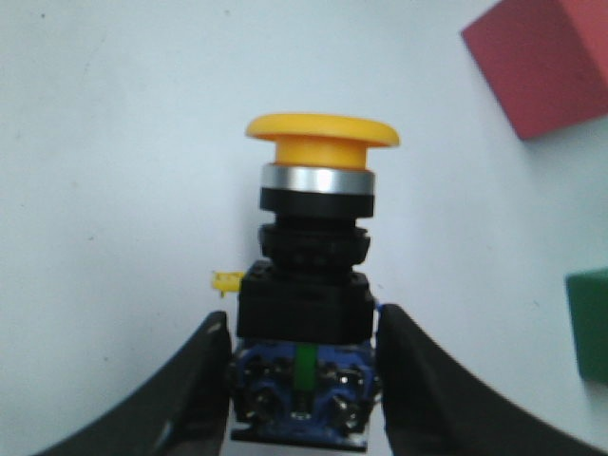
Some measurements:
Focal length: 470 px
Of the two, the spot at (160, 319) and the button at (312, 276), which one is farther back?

The spot at (160, 319).

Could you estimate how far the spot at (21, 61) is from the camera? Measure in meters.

0.181 meters.

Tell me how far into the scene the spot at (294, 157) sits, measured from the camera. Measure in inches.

4.1 inches.

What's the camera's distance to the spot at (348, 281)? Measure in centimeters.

10.8 centimeters.

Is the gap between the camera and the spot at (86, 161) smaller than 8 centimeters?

No.

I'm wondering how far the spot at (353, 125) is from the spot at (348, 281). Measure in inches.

1.4 inches.

